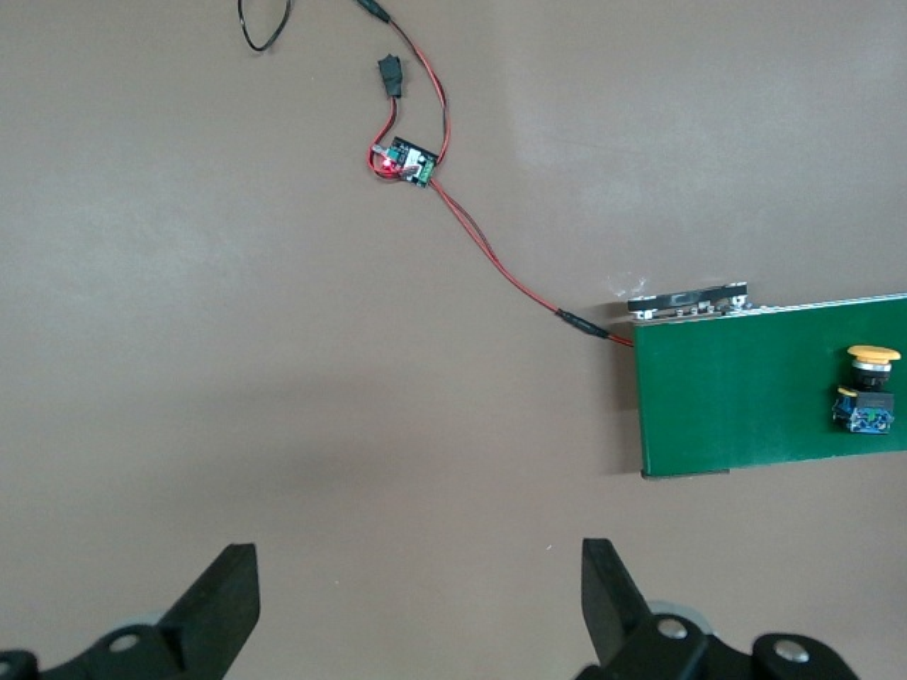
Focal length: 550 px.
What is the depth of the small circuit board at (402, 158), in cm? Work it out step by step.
Real span ≈ 5.0 cm
Edge pixels: (386, 151), (431, 172)
Span in pixels = √((431 − 386)² + (172 − 151)²) = 50 px
Depth = focal length × real span ÷ span in pixels = 550 × 5.0 ÷ 50 = 55.0 cm
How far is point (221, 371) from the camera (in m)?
0.602
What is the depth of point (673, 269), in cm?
56.9
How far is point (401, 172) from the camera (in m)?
0.557
